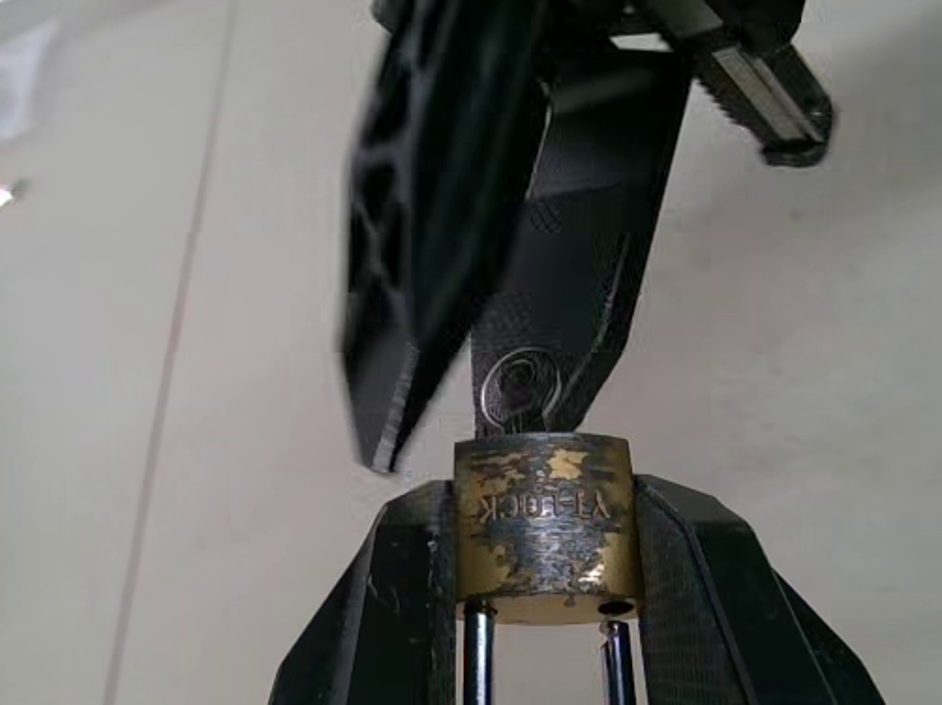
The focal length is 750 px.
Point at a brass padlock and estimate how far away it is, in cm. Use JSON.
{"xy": [548, 531], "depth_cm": 9.1}
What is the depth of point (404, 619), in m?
0.068
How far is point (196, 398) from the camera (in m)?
0.283
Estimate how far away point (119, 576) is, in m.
0.248
